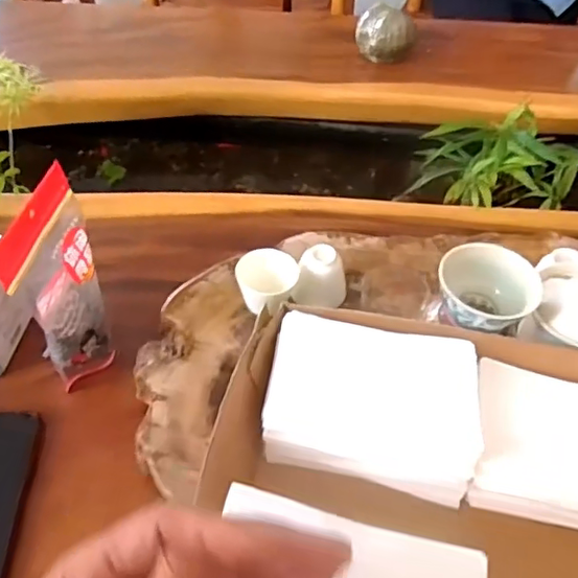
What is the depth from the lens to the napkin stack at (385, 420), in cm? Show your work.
Opposite edges: (264, 395), (483, 442)
Physical size across the line of sight ≈ 16.8 cm
Size in the image = √((483 − 264)² + (442 − 395)²) = 224 px
Focal length ≈ 600 px
Depth = focal length × physical size ÷ size in the image = 600 × 16.8 ÷ 224 = 45.0 cm
